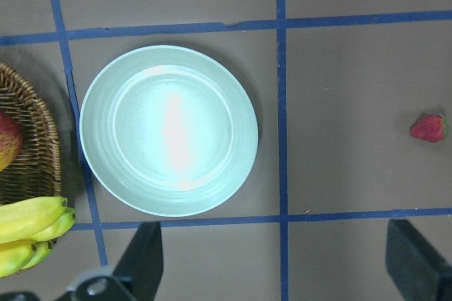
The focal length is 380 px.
Input: Choose left or right: which side of the mint-green plate at (170,130) is the hand on in the photo?
(1) right
(2) left
Output: (1)
Input: Relative to the strawberry at (431,128), is the mint-green plate at (170,130) on the left or the right in the image?
(1) left
(2) right
Output: (1)
